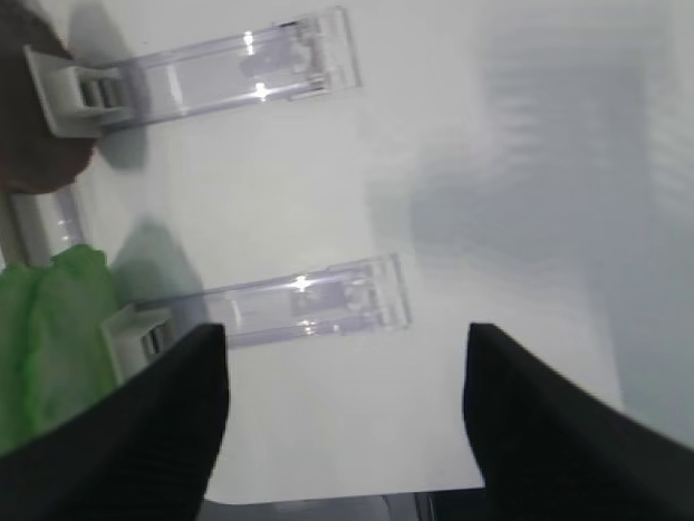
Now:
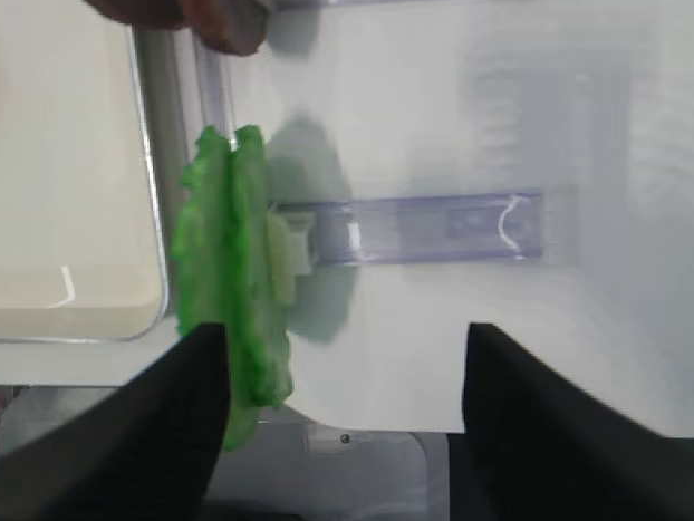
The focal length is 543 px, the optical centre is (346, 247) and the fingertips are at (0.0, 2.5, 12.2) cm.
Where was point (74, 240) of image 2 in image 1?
out of view
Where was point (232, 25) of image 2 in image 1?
[21, 173]
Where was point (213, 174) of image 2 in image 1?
[4, 311]
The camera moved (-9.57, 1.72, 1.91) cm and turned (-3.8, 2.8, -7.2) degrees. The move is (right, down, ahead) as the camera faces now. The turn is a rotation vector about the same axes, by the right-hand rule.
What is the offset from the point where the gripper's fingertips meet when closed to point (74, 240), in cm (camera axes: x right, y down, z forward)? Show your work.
In image 1: out of view, so can't triangulate
Estimated depth ≈ 29.4 cm
Right of the camera = (x - centre x) × depth / focal length = (74 - 346) × 29.4 / 543 = -14.7 cm
Down from the camera = (y - centre y) × depth / focal length = (240 - 247) × 29.4 / 543 = -0.4 cm
From the fingertips = (right, down, depth) - fingertips = (-14.7, -0.4, 29.4) - (0.0, 2.5, 12.2) = (-14.7, -2.9, 17.2) cm
Would closing now pinch that exact spot? no
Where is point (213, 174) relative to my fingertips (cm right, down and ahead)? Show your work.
In image 1: (4, 311)
Lens distortion: small
Corrected for the turn = (4, 311) rotated by (3.8, -2.8, 7.2) degrees = (-36, 230)
Parallax in x = -36 - 213 = -249 px
Pixels from centre = -36 - 346 = -382 px
Depth = (focal length × move right - pixels from centre × move ahead) / parallax = (543 × (-9.57) - (-382) × 1.91) / (-249) = (-5196.51 - (-729.62)) / (-249) = -4466.89 / (-249) = 17.9 cm
Right of the camera = (x - centre x) × depth / focal length = (213 - 346) × 17.9 / 543 = -4.4 cm
Down from the camera = (y - centre y) × depth / focal length = (174 - 247) × 17.9 / 543 = -2.4 cm
From the fingertips = (right, down, depth) - fingertips = (-4.4, -2.4, 17.9) - (0.0, 2.5, 12.2) = (-4.4, -4.9, 5.7) cm
Would closing now pinch that exact spot? no
